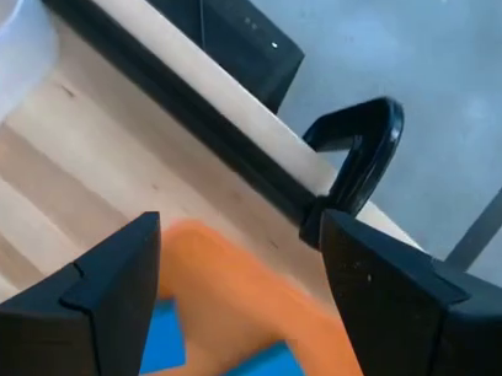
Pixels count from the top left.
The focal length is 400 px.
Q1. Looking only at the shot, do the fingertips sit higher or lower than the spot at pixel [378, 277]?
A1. higher

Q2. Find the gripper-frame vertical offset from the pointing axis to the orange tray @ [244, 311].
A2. down by 124 millimeters

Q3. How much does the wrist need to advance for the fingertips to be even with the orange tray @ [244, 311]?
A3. 107 millimeters

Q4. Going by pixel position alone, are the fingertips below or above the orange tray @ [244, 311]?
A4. above

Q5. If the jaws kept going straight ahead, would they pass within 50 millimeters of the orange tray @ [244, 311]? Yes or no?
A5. no

